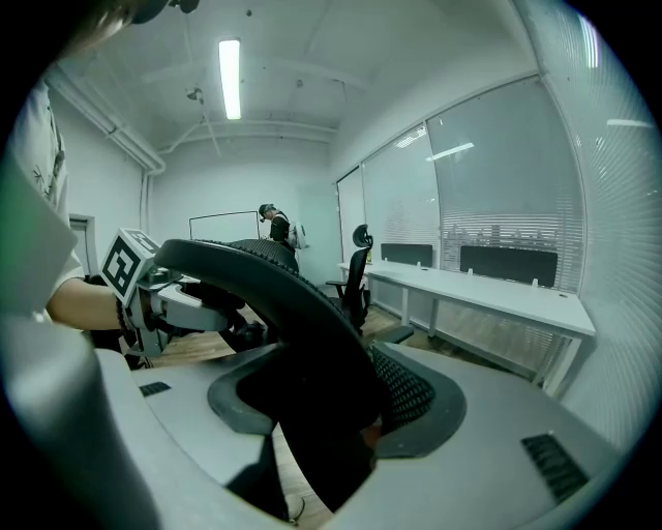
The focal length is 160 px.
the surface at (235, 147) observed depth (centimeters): 251
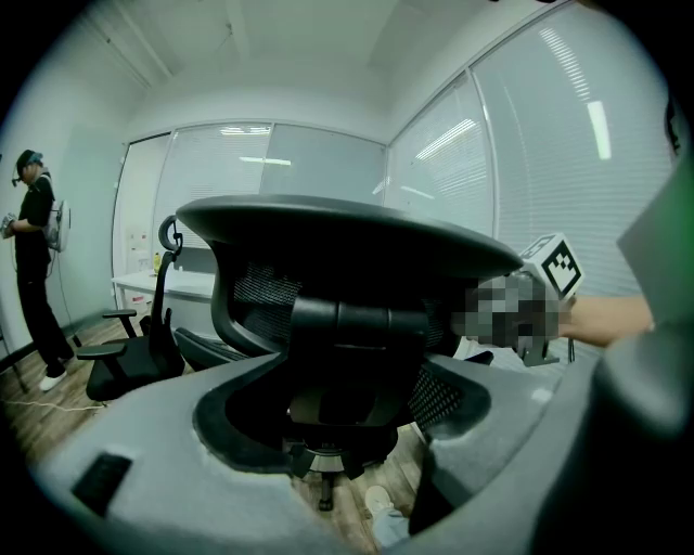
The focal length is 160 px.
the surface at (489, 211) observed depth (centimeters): 59
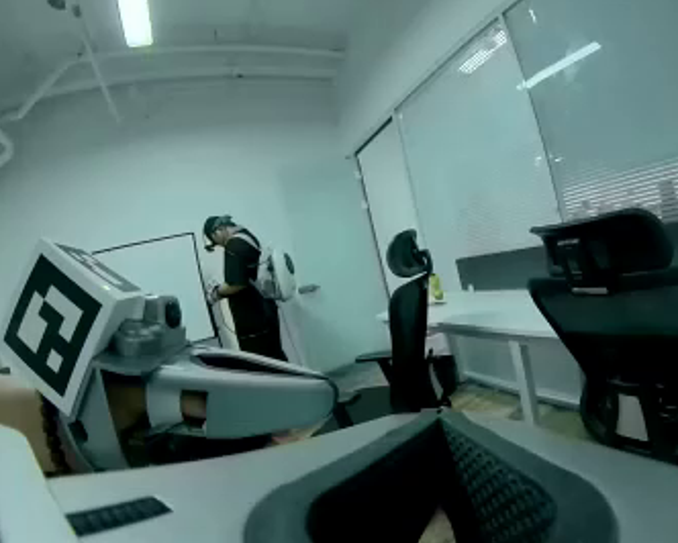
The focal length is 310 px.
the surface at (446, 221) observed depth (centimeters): 215
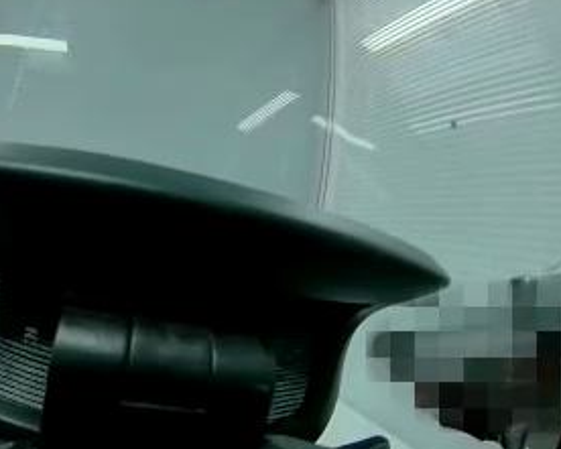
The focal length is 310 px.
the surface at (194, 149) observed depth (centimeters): 98
